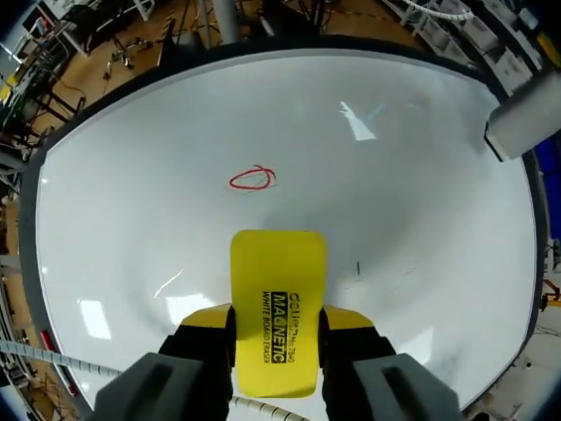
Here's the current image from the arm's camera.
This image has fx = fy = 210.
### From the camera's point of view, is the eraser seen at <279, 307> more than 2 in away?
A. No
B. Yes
B.

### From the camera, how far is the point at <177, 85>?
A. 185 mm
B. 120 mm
A.

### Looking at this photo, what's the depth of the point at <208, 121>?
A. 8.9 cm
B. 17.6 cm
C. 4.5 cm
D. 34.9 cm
B.

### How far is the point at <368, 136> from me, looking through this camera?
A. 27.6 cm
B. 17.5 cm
B.

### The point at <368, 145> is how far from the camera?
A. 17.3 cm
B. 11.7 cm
A.

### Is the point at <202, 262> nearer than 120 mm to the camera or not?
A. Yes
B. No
B.

